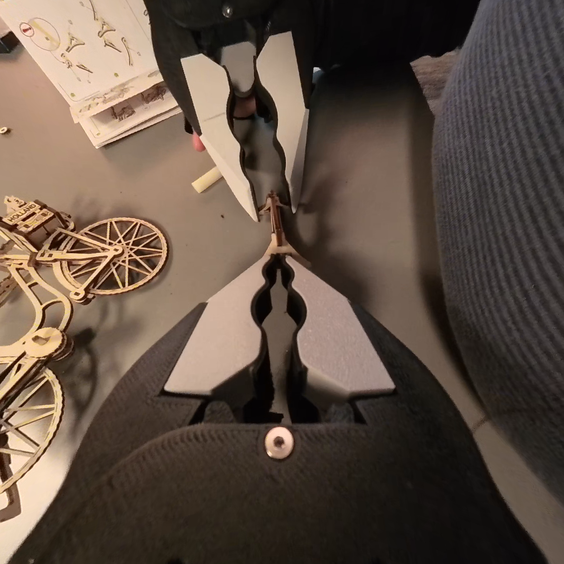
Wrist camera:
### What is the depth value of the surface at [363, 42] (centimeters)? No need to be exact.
The surface at [363, 42] sits 22 centimeters from the camera.

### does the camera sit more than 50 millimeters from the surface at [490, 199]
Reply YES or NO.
YES

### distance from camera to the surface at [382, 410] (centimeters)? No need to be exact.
The range from the camera to the surface at [382, 410] is 6 centimeters.

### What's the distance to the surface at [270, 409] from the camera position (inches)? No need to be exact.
Along the camera's viewing axis, the surface at [270, 409] is 5 inches out.

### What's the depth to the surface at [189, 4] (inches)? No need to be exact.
Relative to the camera, the surface at [189, 4] sits at a depth of 5 inches.

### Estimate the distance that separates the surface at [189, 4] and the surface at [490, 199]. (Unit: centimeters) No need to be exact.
As the crow flies, the surface at [189, 4] to the surface at [490, 199] is 18 centimeters.

